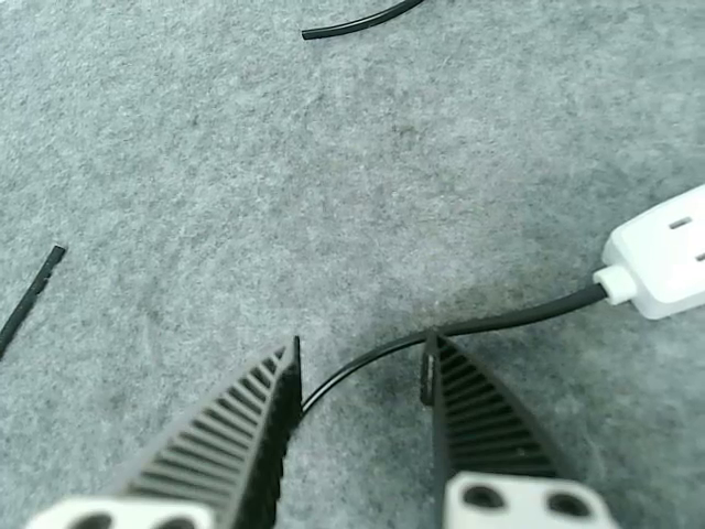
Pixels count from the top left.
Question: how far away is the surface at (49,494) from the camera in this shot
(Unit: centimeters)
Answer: 18.4 cm

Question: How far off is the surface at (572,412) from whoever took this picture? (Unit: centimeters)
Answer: 15.0 cm

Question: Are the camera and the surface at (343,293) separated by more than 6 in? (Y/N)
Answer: Y

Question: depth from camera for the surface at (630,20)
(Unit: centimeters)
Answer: 20.6 cm

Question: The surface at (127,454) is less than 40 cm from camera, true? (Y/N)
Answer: Y

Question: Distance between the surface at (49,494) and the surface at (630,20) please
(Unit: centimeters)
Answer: 29.6 cm

